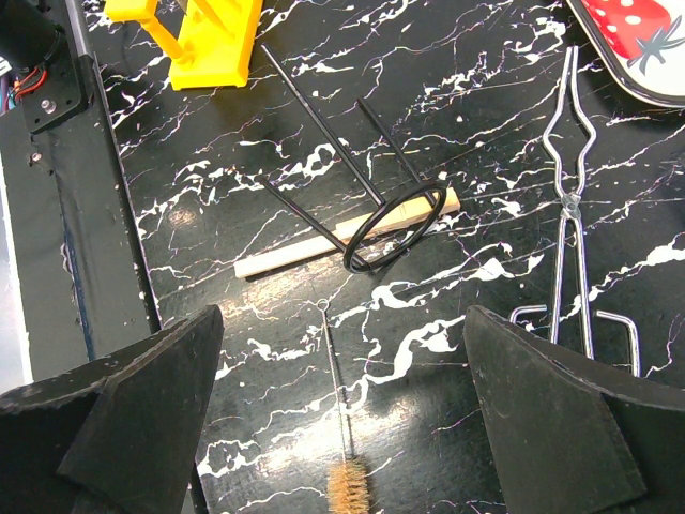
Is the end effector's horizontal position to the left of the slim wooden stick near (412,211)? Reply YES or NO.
YES
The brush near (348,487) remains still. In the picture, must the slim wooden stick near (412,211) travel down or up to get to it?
down
